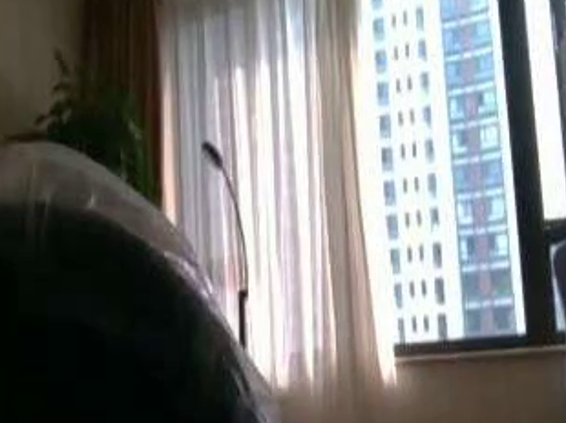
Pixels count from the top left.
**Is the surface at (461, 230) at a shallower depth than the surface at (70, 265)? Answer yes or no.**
no

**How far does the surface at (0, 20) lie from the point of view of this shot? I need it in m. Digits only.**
2.87

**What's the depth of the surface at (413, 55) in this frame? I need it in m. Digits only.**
3.43

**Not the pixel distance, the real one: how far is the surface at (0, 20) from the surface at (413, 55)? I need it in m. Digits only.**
2.18

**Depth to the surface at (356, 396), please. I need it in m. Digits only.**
3.02

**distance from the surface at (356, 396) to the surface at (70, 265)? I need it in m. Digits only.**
2.94

